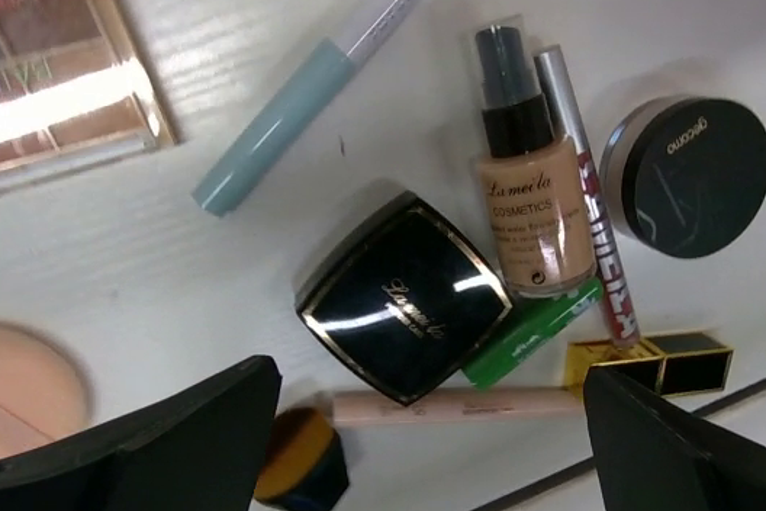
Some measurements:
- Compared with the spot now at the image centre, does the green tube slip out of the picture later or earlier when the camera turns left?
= earlier
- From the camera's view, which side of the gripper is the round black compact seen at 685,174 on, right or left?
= right
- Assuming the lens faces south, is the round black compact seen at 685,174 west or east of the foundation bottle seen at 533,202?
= west
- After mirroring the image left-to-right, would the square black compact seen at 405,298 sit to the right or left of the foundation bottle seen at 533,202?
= right
